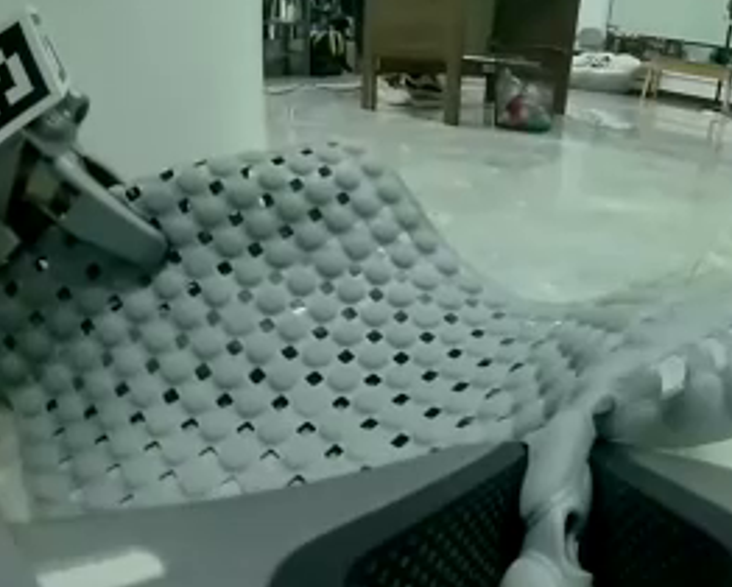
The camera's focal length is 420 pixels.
What distance separates the spot at pixel [339, 348] from the spot at pixel [264, 278]? (in mm) 77 millimeters.
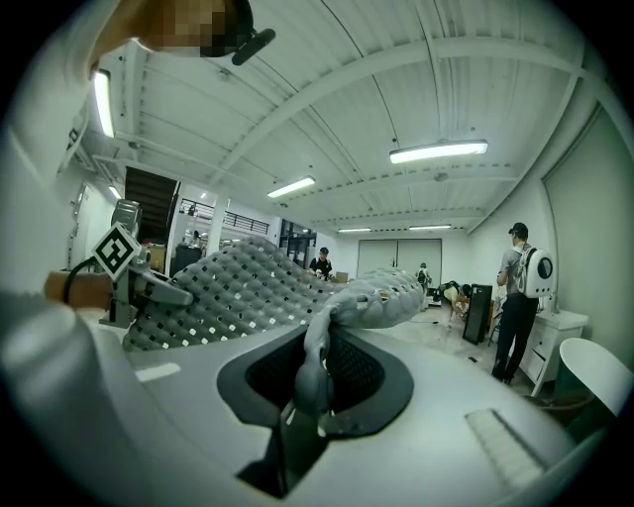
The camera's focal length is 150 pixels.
What distance separates the spot at pixel [383, 136] from the spot at pixel [287, 166]? (in mm) 1619 millimeters.
